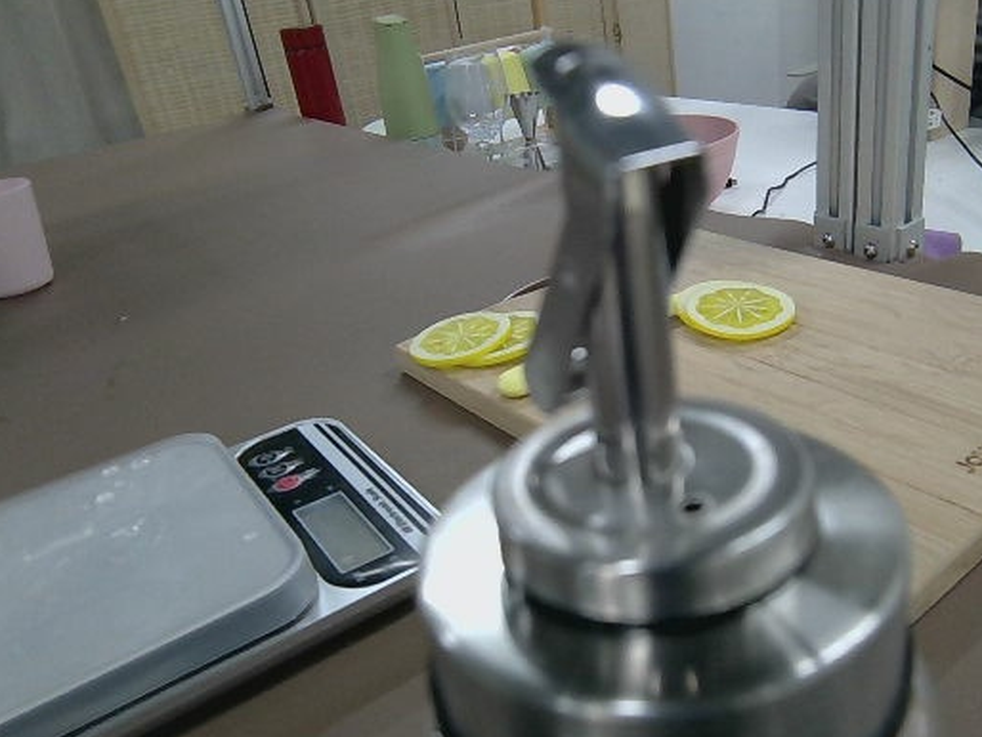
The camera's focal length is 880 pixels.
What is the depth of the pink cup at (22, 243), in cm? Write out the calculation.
Actual span: about 9.4 cm
Endpoints: (22, 178), (22, 293)
Span in the image = 293 - 178 = 115 px
Depth = focal length * actual span / span in the image = 880 * 9.4 / 115 = 71.9 cm
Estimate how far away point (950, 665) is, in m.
0.280
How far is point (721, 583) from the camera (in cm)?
7.9
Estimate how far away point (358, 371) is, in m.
0.522
